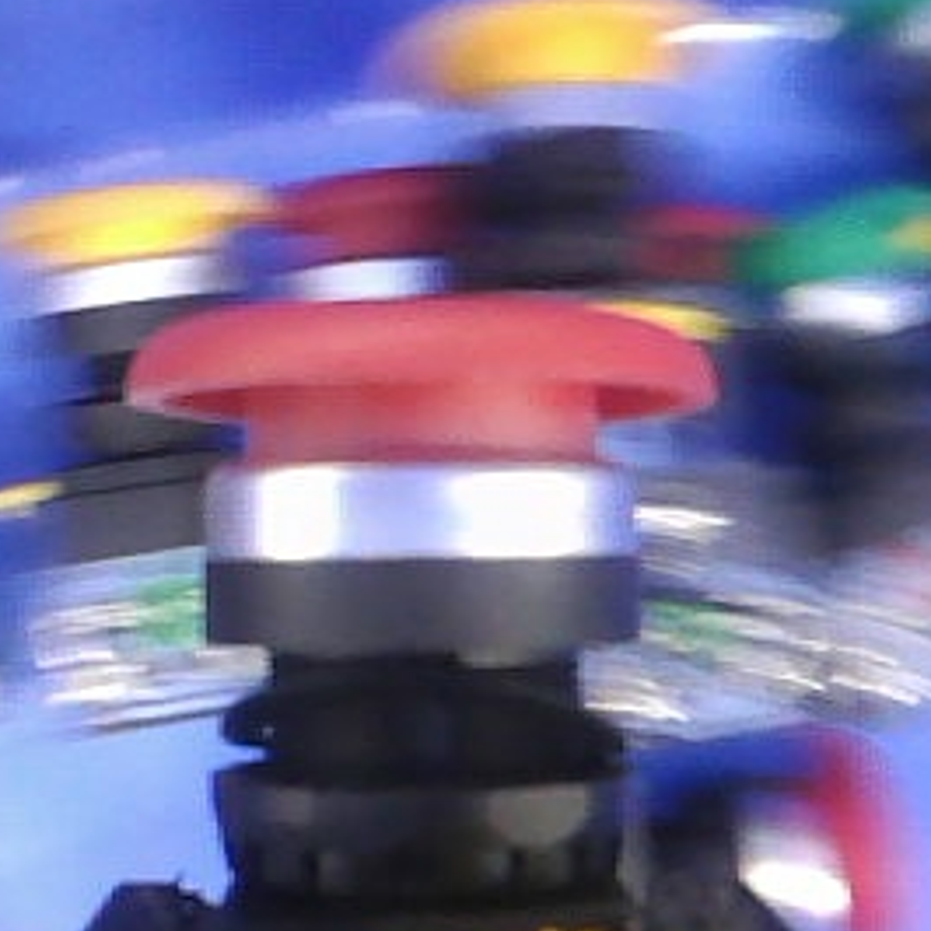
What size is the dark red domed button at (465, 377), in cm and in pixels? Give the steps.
Physical size: about 3.8 cm
Opposite edges: (131, 382), (711, 375)
Size in the image = sqrt((711 - 131)^2 + (382 - 375)^2) = 580 px
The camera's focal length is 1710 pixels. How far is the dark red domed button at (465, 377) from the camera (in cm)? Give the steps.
Depth = focal length * physical size / size in the image = 1710 * 3.8 / 580 = 11.2 cm
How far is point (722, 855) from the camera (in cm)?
25.4
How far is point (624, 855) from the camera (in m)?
0.114
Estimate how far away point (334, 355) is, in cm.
10.5
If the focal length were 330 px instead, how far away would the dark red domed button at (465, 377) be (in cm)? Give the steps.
Depth = focal length * physical size / size in the image = 330 * 3.8 / 580 = 2.2 cm
